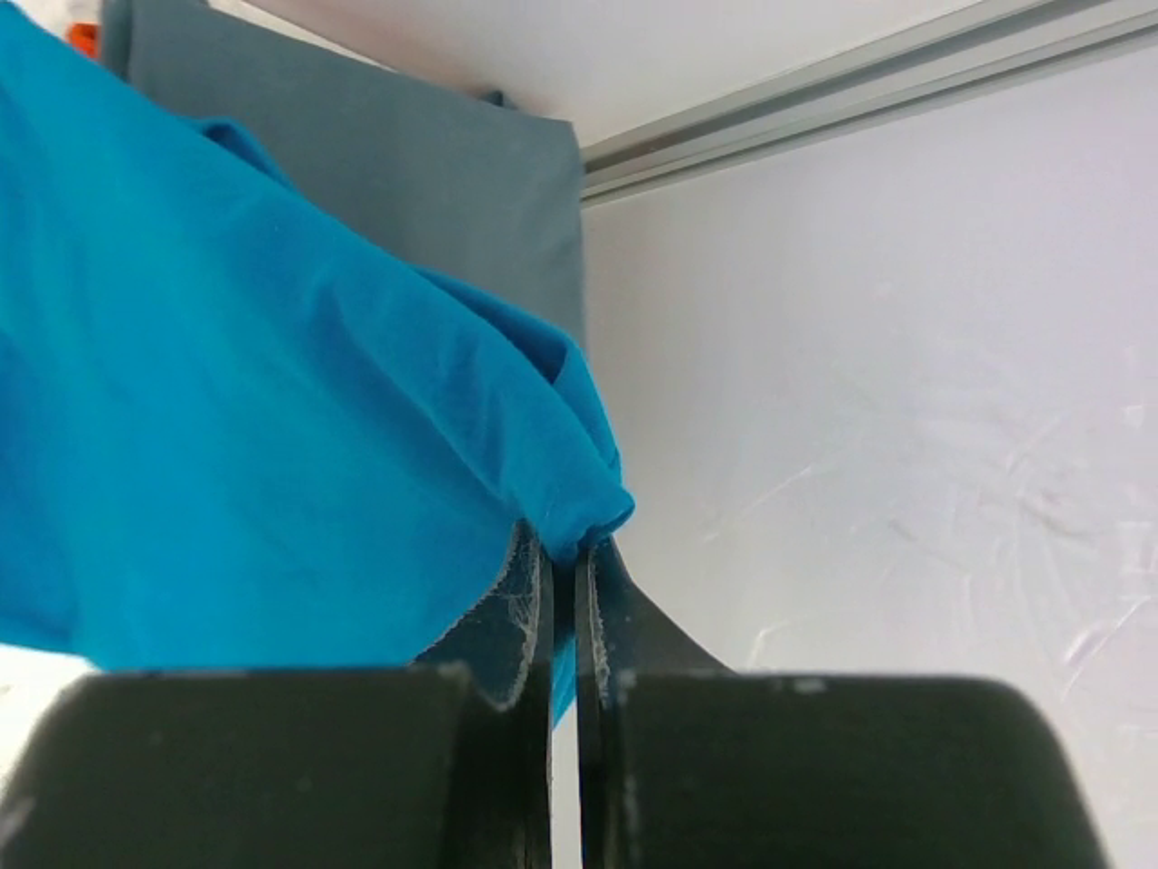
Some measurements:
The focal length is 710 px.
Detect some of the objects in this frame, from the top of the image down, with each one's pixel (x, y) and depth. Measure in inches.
- orange object: [84, 38], 10.7 in
- gray fabric box: [484, 194], 14.8 in

